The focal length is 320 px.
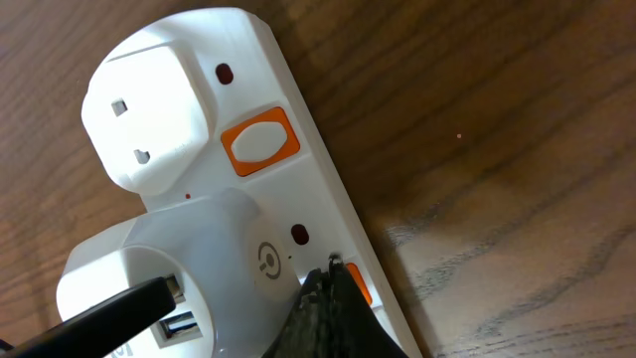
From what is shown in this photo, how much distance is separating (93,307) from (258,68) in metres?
0.07

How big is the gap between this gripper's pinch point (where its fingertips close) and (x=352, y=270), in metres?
0.02

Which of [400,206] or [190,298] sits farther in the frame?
[400,206]

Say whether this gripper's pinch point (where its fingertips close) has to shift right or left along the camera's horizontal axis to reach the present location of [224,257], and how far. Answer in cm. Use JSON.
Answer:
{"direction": "left", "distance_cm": 2.1}

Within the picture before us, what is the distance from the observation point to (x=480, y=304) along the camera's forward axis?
112 mm

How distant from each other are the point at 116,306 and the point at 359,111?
0.09m

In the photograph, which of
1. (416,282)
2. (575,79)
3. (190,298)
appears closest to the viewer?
(190,298)

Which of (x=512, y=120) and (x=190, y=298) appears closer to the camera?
(x=190, y=298)

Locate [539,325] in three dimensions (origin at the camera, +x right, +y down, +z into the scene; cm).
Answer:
(7.5, 5.0, 10.7)

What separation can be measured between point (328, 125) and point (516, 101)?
0.06 m

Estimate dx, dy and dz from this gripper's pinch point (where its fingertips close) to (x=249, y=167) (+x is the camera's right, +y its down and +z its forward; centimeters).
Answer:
(-2.0, -3.8, 0.7)

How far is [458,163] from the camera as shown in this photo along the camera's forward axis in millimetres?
107

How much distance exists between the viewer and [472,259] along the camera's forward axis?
0.362ft

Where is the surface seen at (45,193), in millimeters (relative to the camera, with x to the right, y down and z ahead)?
(-144, 9, 171)

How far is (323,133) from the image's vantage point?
0.12 meters

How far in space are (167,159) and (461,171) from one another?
9.8cm

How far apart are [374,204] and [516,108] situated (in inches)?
2.14

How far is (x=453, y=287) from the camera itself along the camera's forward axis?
0.375ft

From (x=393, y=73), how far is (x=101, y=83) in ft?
0.33

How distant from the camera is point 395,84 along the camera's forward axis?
0.11 metres

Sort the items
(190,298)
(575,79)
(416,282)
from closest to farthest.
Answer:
(190,298) < (575,79) < (416,282)

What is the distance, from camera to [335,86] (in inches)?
4.50

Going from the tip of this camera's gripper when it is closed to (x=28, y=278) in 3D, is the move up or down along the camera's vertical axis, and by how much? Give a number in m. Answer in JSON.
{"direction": "down", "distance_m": 0.025}

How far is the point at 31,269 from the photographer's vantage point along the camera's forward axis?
18.7cm

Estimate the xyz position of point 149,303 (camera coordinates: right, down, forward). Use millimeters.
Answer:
(-35, 26, 67)

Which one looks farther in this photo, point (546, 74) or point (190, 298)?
point (546, 74)

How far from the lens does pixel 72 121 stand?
156 mm
